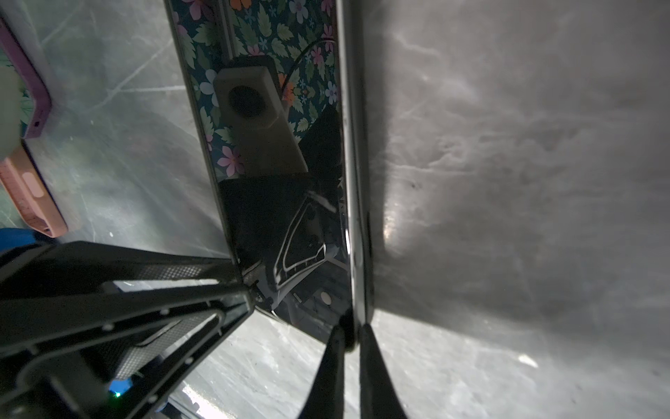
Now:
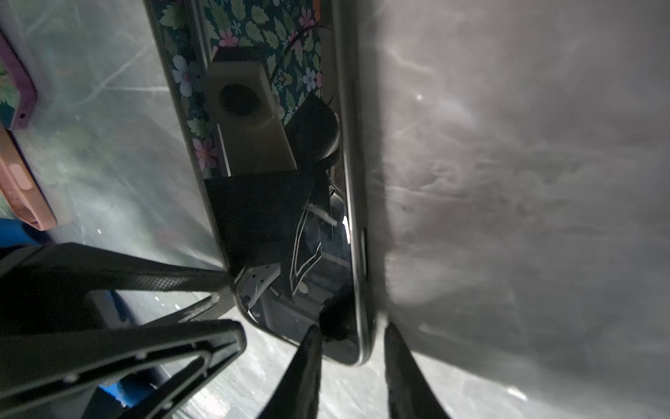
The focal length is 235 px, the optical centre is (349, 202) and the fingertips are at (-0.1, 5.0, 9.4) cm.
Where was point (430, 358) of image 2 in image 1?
[443, 331]
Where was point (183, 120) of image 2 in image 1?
[197, 117]
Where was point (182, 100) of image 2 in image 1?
[198, 98]
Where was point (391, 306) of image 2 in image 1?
[403, 284]
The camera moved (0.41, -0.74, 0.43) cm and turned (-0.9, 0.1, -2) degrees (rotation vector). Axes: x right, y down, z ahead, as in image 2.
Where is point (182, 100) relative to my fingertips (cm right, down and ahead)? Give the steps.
Same point in image 1: (198, 98)
Lens distortion: small
Without the rotation = (198, 98) rotated by (0.9, -0.1, 2) degrees = (200, 88)
Shift in x = 200 - 182 = 18 px
Pixels from centre = 200 - 349 = -149 px
Depth = (focal length × move right - pixels from centre × move ahead) / shift = (235 × 0.41 - (-149) × 0.43) / 18 = (96.35 - (-64.07)) / 18 = 160.42 / 18 = 8.9 cm
Right of the camera ≈ -6.4 cm
Down from the camera ≈ -3.6 cm
From the fingertips = (right, down, depth) - fingertips = (-6.4, -3.6, 8.9) - (-0.1, 5.0, 9.4) = (-6.3, -8.6, -0.5) cm
Between the fingers? no
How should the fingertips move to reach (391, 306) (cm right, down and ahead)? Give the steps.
Same point in image 1: (403, 284)
Lens distortion: small
Without the rotation = (403, 284) rotated by (0.9, -0.1, 2) degrees = (399, 282)
Shift in y = 282 - 306 = -24 px
Pixels from centre = 282 - 202 = 80 px
Depth = (focal length × move down - pixels from centre × move ahead) / shift = (235 × (-0.74) - 80 × 0.43) / (-24) = (-173.9 - 34.4) / (-24) = -208.3 / (-24) = 8.7 cm
Right of the camera ≈ 1.5 cm
Down from the camera ≈ 3.6 cm
From the fingertips = (right, down, depth) - fingertips = (1.5, 3.6, 8.7) - (-0.1, 5.0, 9.4) = (1.6, -1.4, -0.7) cm
Between the fingers? maybe
